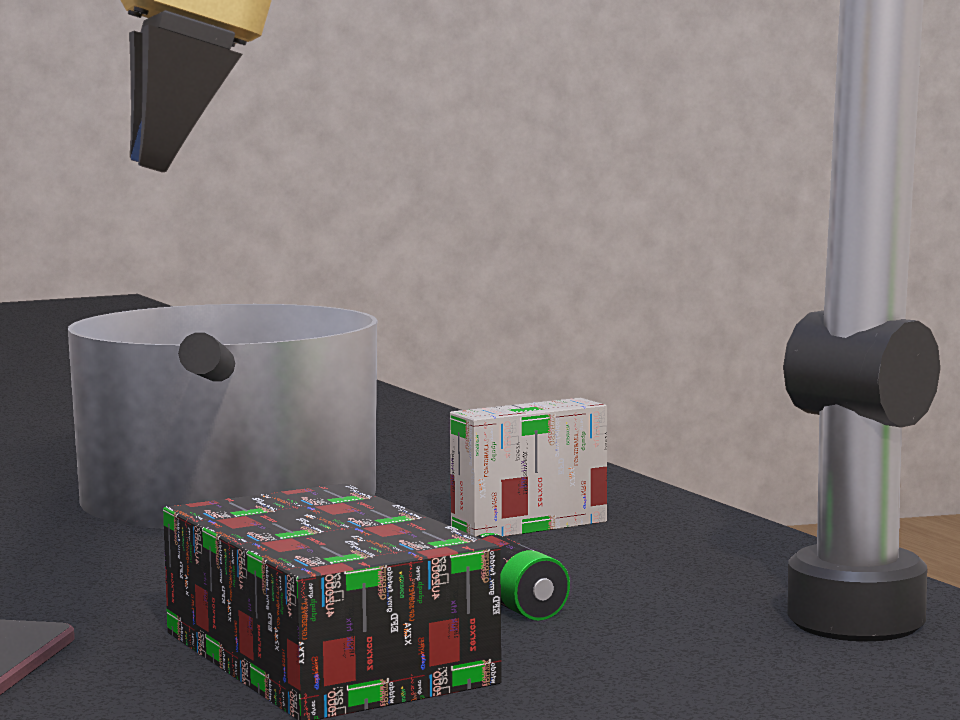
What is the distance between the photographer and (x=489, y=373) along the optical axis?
14.761ft

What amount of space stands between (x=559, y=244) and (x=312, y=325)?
10.367ft

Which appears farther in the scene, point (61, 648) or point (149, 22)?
point (61, 648)

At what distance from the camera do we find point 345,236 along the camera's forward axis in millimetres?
4374

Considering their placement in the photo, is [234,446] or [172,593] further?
[234,446]

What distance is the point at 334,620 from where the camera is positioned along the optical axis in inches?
33.38

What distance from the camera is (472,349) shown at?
4481mm

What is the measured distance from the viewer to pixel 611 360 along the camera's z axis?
14.970ft

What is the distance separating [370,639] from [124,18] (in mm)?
3517

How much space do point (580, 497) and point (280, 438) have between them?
0.615 ft

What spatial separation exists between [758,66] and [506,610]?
3.671m

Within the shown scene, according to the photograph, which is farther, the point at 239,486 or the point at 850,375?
the point at 239,486

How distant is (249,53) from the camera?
13.994 ft

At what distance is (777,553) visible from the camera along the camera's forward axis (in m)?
1.127

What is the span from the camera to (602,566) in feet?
3.615

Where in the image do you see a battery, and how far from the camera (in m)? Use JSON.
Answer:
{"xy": [530, 579], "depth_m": 0.991}

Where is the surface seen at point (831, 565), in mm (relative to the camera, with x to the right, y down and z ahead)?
(174, 102, 965)

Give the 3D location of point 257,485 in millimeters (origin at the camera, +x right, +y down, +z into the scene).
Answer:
(-136, 77, 1195)
